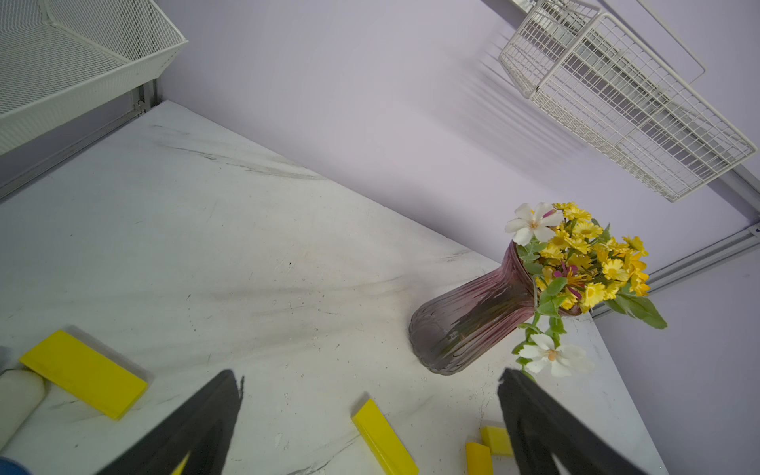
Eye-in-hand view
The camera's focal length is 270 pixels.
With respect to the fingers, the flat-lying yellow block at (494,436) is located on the right.
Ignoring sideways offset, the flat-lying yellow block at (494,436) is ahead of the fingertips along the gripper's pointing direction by 161mm.
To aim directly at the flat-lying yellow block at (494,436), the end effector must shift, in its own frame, down.
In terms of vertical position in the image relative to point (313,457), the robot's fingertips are further up.
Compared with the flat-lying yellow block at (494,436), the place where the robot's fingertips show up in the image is higher.
